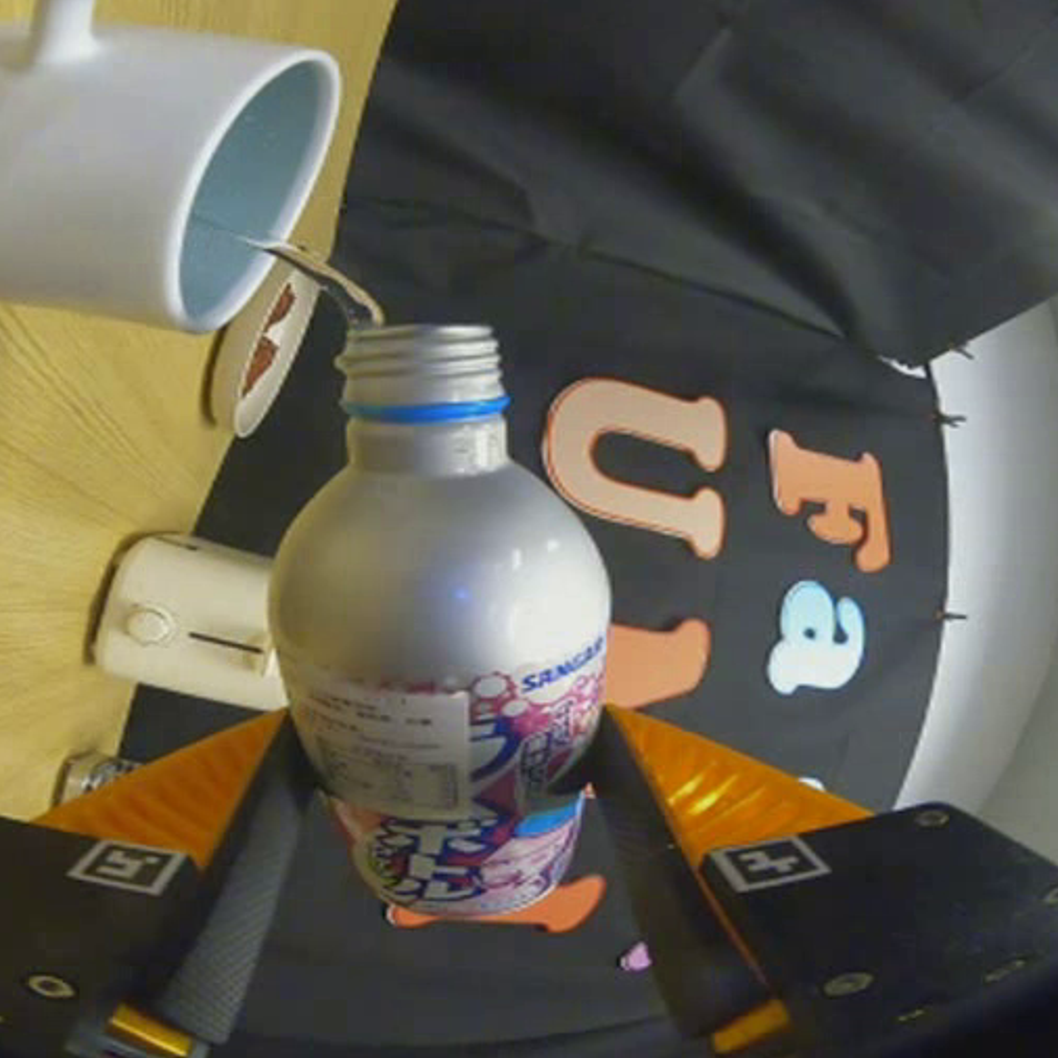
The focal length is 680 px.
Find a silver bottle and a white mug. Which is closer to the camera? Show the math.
Silver bottle: pixel (438, 596), depth ≈ 10.0 cm
White mug: pixel (47, 162), depth ≈ 7.3 cm
Comparison: 7.3 < 10.0
Closer to the camera: white mug
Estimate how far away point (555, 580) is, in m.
0.107
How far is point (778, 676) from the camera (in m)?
0.894
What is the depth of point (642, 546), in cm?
91.0
